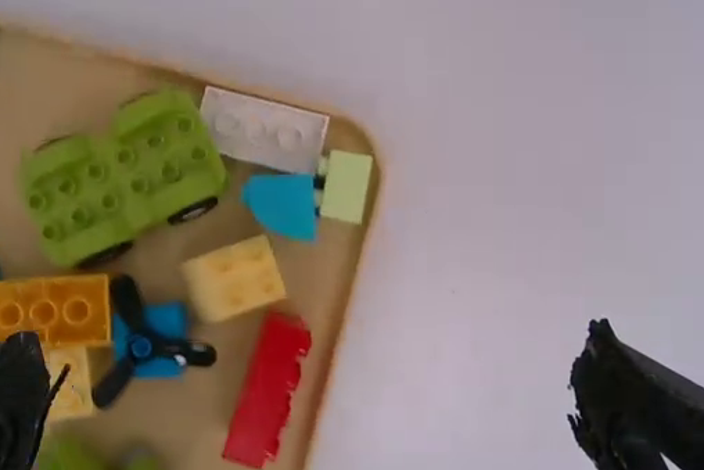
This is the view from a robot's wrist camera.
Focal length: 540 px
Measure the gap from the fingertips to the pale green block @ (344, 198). 160 mm
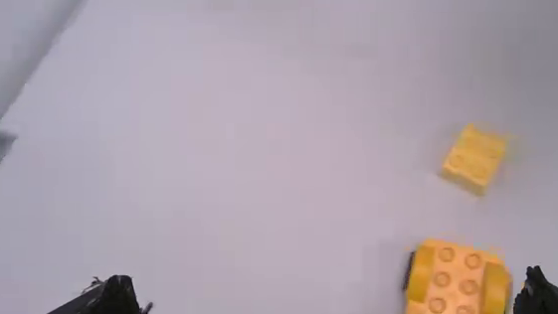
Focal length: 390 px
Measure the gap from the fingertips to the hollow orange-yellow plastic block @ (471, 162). 203 mm
